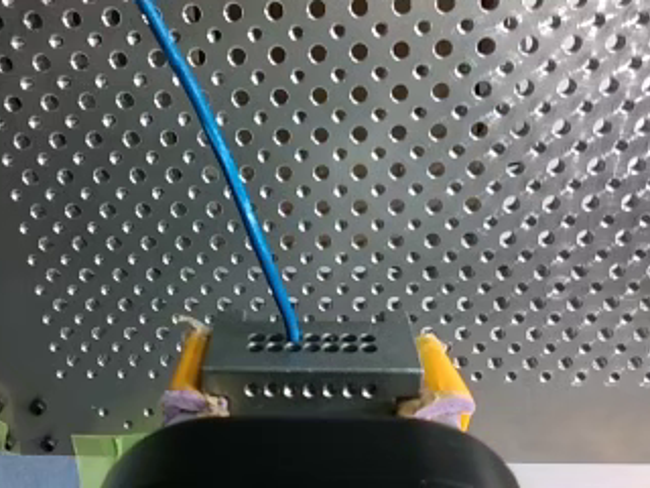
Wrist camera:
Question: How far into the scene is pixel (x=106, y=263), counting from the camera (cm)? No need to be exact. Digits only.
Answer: 35

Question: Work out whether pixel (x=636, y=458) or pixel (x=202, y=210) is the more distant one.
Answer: pixel (x=636, y=458)

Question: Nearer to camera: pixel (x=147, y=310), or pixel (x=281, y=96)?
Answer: pixel (x=281, y=96)

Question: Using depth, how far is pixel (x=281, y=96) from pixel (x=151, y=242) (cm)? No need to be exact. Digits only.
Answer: 11

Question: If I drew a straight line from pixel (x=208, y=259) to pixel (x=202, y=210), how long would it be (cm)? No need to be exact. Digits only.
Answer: 3

